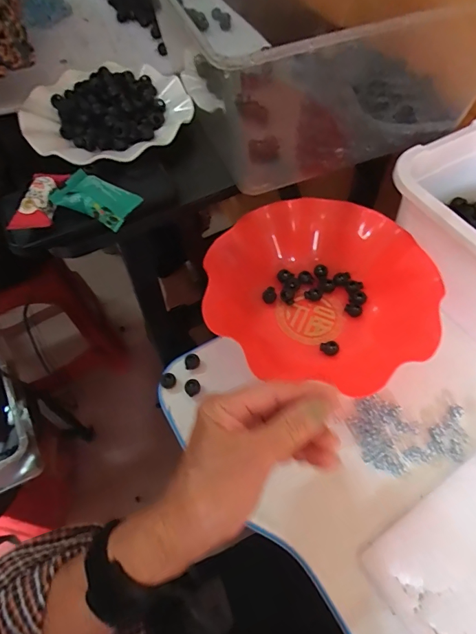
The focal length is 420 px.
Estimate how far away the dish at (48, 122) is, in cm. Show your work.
Endpoints: (18, 120), (194, 106)
Actual span ≈ 20.2 cm
Span in the image = √((194 - 18)² + (120 - 106)²) = 177 px
Depth = focal length · actual span / span in the image = 420 · 20.2 / 177 = 47.9 cm
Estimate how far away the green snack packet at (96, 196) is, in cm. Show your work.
Endpoints: (54, 190), (124, 221)
Actual span ≈ 7.2 cm
Span in the image = √((124 - 54)² + (221 - 190)²) = 77 px
Depth = focal length · actual span / span in the image = 420 · 7.2 / 77 = 39.3 cm
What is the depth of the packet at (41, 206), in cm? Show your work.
Endpoints: (7, 229), (69, 175)
Actual span ≈ 7.6 cm
Span in the image = √((69 - 7)² + (229 - 175)²) = 82 px
Depth = focal length · actual span / span in the image = 420 · 7.6 / 82 = 38.9 cm
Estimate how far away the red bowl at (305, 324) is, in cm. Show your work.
Endpoints: (204, 298), (443, 298)
Actual span ≈ 25.4 cm
Span in the image = 443 - 204 = 239 px
Depth = focal length · actual span / span in the image = 420 · 25.4 / 239 = 44.6 cm
